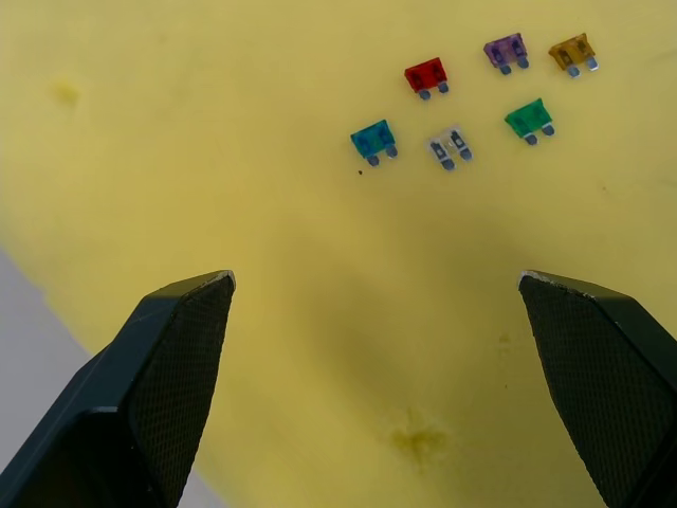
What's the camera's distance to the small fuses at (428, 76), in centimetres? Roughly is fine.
Roughly 21 centimetres.
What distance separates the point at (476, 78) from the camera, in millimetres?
Roughly 209 millimetres.
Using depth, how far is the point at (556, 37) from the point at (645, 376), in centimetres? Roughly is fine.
Roughly 21 centimetres.
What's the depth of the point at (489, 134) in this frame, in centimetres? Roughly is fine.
Roughly 20 centimetres.
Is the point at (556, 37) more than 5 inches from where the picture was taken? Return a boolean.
True
